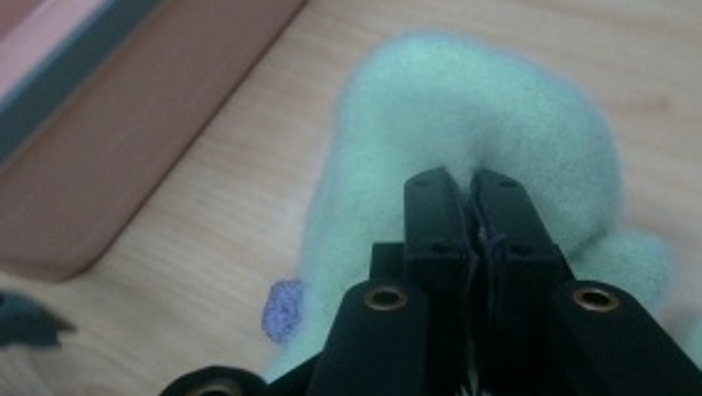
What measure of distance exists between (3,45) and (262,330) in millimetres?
273

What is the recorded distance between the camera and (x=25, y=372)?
24.1cm

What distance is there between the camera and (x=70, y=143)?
219 millimetres

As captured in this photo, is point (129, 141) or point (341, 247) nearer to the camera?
point (341, 247)

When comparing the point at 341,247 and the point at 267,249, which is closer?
the point at 341,247

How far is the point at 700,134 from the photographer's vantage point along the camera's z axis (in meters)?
0.220

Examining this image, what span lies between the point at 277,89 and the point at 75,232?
0.118 meters

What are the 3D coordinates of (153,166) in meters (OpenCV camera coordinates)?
(-0.093, -0.015, 0.265)

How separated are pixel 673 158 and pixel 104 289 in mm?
258

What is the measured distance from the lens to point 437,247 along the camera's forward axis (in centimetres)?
7.1

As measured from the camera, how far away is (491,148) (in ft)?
0.302

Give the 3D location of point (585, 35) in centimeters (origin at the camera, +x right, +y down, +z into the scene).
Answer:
(12.0, -8.3, 26.2)

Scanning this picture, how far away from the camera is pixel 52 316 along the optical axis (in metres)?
0.158

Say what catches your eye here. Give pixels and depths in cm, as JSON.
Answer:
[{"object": "pale green sock", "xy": [461, 119], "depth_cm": 9.3}, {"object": "wooden worktop", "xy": [646, 33], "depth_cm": 25.4}]

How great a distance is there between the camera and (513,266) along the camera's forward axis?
0.068 meters

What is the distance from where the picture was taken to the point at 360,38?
0.971 ft
